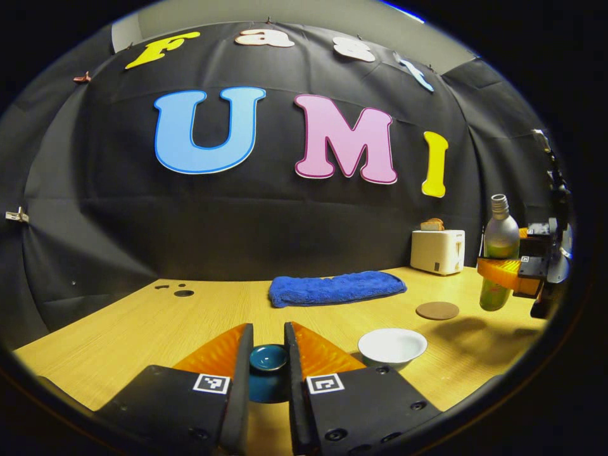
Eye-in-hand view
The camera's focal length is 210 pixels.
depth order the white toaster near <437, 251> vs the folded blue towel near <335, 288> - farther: white toaster
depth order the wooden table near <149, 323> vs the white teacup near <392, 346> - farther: wooden table
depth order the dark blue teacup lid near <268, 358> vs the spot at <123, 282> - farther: spot at <123, 282>
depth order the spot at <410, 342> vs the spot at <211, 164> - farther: spot at <211, 164>
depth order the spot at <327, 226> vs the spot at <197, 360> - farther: spot at <327, 226>
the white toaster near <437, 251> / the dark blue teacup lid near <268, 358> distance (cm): 71
